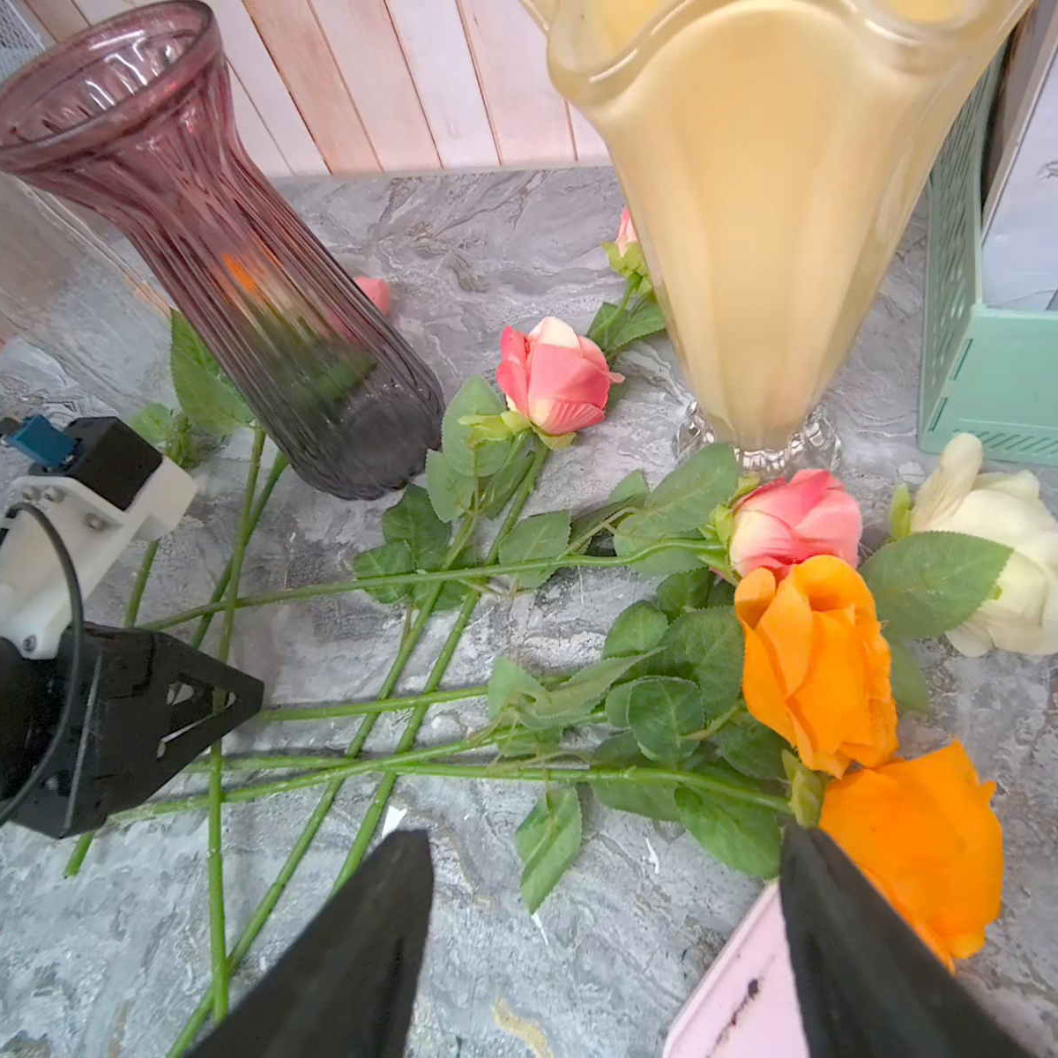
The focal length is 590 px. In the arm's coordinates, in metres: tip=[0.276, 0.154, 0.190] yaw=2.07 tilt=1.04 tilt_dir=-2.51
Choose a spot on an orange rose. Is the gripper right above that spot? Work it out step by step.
Orange rose: at (923, 842)
Where the gripper would land: (705, 897)
Offset right in the picture ≈ 0.077 m
Offset up in the picture ≈ 0.013 m
Picture right, in the arm's axes = (cos(yaw), sin(yaw)) = (cos(2.07), sin(2.07)) = (-0.479, 0.878)
Picture up, in the arm's axes = (-sin(yaw), cos(yaw)) = (-0.878, -0.479)
Move = offset right × picture right + offset up × picture up = 0.077 × (-0.479, 0.878) + 0.013 × (-0.878, -0.479) = (-0.048, 0.061) m
Target = tip + move = (0.276, 0.154) + (-0.048, 0.061) = (0.228, 0.215) m
Distance to move = √((-0.048)² + 0.061²) = 0.078 m
Lined up (within 0.02 m)? 0.078 ≥ 0.02, so no
